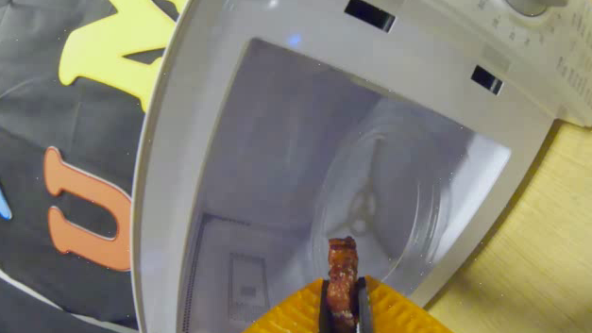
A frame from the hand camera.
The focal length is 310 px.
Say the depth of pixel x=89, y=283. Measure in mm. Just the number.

635

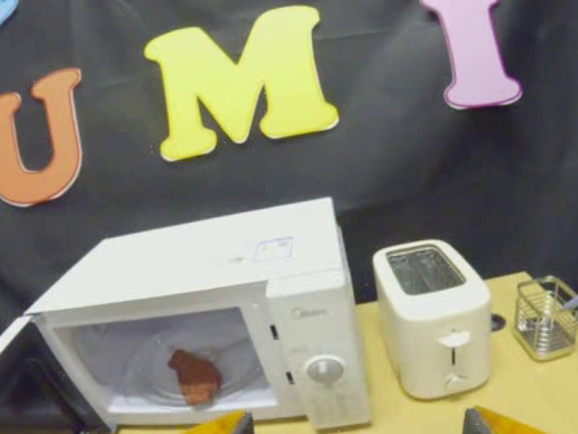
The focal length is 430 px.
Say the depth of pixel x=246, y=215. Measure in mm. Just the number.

652

